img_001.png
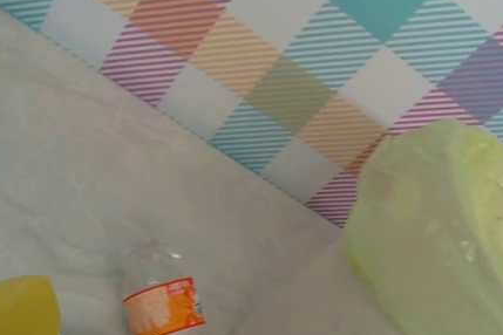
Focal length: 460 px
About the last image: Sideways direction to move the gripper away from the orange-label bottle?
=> right
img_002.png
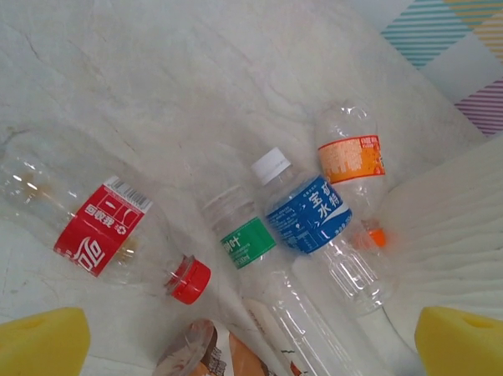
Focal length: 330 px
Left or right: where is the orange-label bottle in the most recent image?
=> right
